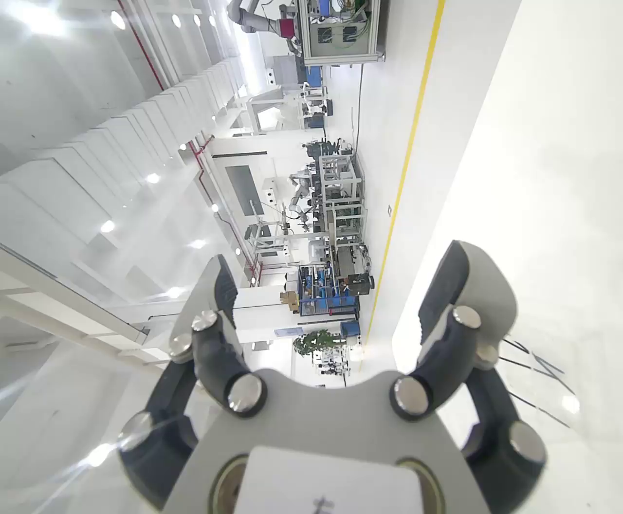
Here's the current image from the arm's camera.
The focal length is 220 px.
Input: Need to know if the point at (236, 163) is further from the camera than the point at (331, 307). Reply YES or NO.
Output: YES
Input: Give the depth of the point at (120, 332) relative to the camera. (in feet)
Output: That's 15.0 feet.
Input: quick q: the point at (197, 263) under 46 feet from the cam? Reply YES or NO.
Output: YES
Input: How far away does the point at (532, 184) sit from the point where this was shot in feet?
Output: It's 0.7 feet away.
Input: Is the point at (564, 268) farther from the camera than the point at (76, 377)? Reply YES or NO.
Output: NO
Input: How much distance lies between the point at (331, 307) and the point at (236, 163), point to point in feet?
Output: Around 18.7 feet, point to point.
